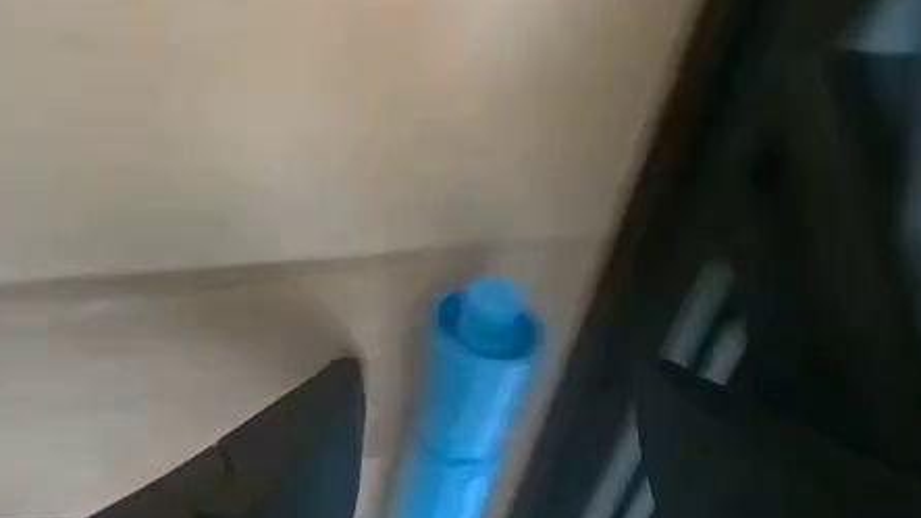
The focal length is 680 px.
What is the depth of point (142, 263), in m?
0.086
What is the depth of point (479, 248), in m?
0.110
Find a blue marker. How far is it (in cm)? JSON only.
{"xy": [485, 327], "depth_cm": 10.1}
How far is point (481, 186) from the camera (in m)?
0.102
